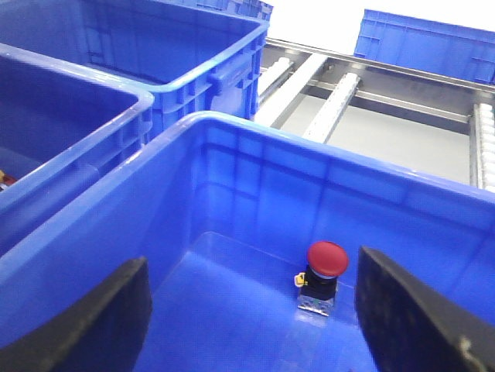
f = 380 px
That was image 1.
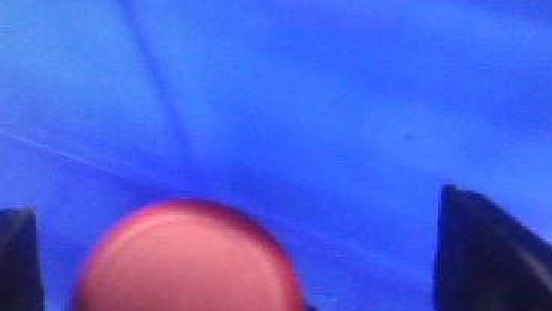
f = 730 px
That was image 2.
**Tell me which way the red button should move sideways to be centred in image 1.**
Left.

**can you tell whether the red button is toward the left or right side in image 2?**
Left.

